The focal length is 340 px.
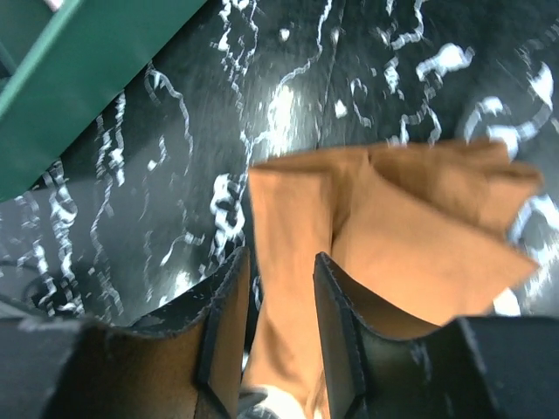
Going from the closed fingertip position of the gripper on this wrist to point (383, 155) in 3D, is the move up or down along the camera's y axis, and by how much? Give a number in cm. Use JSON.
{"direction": "up", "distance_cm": 4.8}

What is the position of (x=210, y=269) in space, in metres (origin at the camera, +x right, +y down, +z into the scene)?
(-0.054, 0.041, 0.253)

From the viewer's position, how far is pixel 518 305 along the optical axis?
185mm

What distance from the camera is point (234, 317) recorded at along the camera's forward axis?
0.11m

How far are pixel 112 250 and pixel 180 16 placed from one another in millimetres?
192

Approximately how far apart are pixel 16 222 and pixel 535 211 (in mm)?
403

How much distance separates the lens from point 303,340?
8.18 inches

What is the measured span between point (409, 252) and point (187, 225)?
0.15m

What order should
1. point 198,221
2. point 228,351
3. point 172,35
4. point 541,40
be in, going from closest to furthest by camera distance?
point 228,351 < point 541,40 < point 172,35 < point 198,221

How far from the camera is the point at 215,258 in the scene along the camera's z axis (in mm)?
248

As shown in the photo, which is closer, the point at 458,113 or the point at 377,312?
the point at 377,312

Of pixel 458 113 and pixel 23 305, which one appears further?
pixel 23 305

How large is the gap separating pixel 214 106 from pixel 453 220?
0.15 meters

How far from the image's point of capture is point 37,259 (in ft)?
1.07

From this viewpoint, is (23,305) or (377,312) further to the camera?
(23,305)

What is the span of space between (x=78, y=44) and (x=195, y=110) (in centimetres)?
7.5

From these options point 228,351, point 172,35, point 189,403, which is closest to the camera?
point 189,403

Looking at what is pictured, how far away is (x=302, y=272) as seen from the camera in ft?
0.65

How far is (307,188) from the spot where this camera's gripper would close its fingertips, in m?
0.05

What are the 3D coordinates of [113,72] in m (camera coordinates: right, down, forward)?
(-0.095, -0.079, 0.189)

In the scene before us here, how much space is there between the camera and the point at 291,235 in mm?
193

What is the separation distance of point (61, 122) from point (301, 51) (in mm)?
151

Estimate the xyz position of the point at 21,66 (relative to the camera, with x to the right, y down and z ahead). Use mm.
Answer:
(-108, -61, 140)

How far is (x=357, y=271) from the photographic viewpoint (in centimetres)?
18.4

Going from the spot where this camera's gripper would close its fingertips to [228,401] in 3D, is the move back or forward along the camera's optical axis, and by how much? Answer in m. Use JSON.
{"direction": "back", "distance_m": 0.052}

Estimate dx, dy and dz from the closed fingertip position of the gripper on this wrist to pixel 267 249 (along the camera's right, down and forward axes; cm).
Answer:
(-0.7, 0.2, 5.0)

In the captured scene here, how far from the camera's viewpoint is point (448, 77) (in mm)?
160
